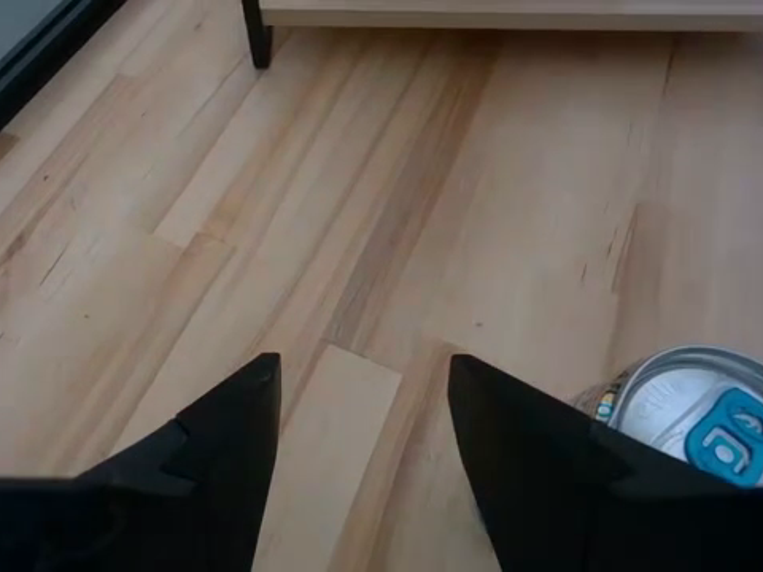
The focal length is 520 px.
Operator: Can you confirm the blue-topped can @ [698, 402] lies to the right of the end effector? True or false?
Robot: true
